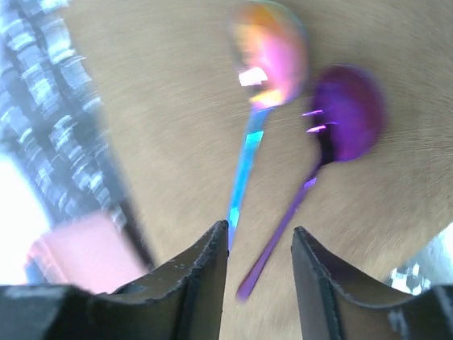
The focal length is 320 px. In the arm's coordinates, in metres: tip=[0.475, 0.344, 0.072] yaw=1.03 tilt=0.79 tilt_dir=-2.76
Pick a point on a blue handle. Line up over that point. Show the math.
Blue handle: at (256, 118)
Spot straight below the gripper: (311, 198)
Error right in the image ≈ -0.039 m
Error up in the image ≈ 0.042 m
Image right, in the arm's axes = (cos(yaw), sin(yaw)) = (cos(1.03), sin(1.03)) = (0.515, 0.857)
Image up, in the arm's axes = (-sin(yaw), cos(yaw)) = (-0.857, 0.515)
Move = error right × image right + error up × image up = -0.039 × (0.515, 0.857) + 0.042 × (-0.857, 0.515) = (-0.056, -0.012) m
Target = tip + move = (0.475, 0.344) + (-0.056, -0.012) = (0.419, 0.332) m
Distance to move = √((-0.056)² + (-0.012)²) = 0.057 m
Lined up before moving (within 0.02 m)? 0.057 ≥ 0.02, so no
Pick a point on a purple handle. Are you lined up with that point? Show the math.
Purple handle: at (246, 288)
Spot straight below the gripper: (311, 198)
Error right in the image ≈ -0.056 m
Error up in the image ≈ -0.098 m
Image right, in the arm's axes = (cos(yaw), sin(yaw)) = (cos(1.03), sin(1.03)) = (0.515, 0.857)
Image up, in the arm's axes = (-sin(yaw), cos(yaw)) = (-0.857, 0.515)
Move = error right × image right + error up × image up = -0.056 × (0.515, 0.857) + (-0.098) × (-0.857, 0.515) = (0.055, -0.098) m
Target = tip + move = (0.475, 0.344) + (0.055, -0.098) = (0.530, 0.246) m
Distance to move = √(0.055² + (-0.098)²) = 0.112 m
Lined up (within 0.02 m)? 0.112 ≥ 0.02, so no
